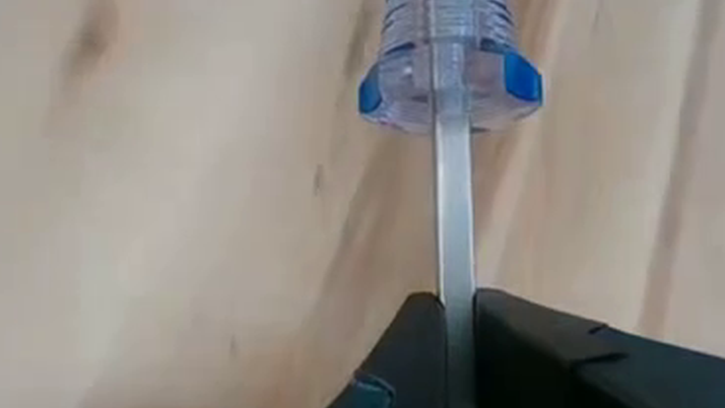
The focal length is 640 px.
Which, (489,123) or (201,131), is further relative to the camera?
(201,131)

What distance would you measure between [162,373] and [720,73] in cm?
19.4

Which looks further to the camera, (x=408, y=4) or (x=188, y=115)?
(x=188, y=115)

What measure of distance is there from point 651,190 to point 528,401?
0.463ft

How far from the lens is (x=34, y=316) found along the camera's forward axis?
15.9cm

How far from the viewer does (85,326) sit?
0.523ft

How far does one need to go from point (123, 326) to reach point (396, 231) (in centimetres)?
7.4

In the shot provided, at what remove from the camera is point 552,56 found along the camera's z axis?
199 millimetres

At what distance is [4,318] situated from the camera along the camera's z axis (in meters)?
0.158

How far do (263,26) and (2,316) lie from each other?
102 mm

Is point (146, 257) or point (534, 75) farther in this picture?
point (146, 257)

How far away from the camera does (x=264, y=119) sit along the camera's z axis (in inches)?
7.10

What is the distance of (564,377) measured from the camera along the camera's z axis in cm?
6.3

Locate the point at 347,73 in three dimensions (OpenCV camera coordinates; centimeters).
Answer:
(-0.4, -3.8, 18.7)

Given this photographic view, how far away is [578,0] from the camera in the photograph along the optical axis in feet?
0.675

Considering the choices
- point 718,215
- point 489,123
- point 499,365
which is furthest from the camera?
point 718,215

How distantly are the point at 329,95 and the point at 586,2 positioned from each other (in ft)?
0.302

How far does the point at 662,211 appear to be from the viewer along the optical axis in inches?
7.41

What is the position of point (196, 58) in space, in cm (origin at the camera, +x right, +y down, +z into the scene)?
(-4.6, -4.1, 18.3)

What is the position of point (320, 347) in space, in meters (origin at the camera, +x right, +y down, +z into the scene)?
(-0.011, 0.037, 0.165)

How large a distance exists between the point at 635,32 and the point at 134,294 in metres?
0.172

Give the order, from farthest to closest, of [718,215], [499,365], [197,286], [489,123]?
[718,215]
[197,286]
[489,123]
[499,365]

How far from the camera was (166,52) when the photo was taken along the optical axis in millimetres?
182
